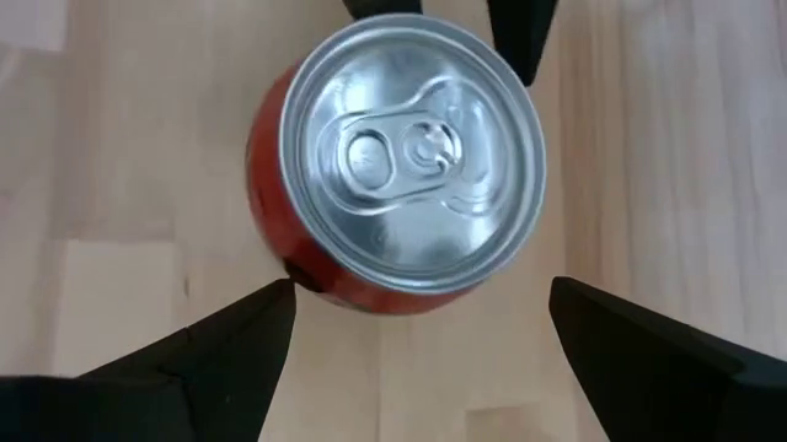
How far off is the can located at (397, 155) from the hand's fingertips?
4.0 cm.
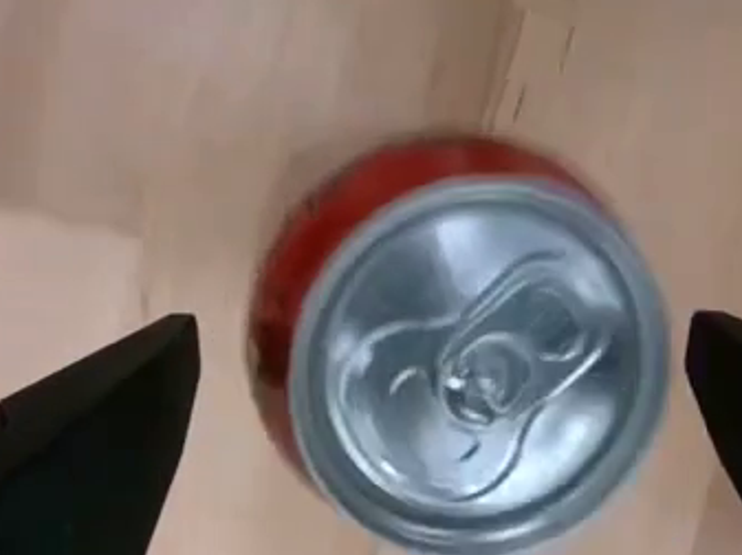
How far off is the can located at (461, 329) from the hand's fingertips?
1.5 cm.
